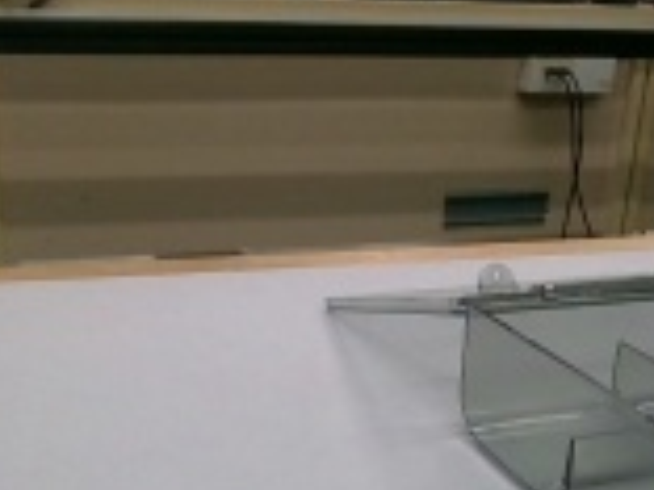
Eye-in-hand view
Q: What distance is point (303, 31) from the camera at (millimetres)? Leave out the unit.
A: 1166
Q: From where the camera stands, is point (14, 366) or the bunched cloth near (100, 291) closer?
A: Can't see any bunched cloth
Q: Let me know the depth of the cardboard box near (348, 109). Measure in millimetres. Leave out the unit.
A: Not found
Q: Looking at this photo, what's the depth of point (270, 39) (millimetres)? Leave out the unit.
A: 1150
Q: Find any box. Give the pixel, then the depth in millimetres.
A: (651, 437), 214 mm
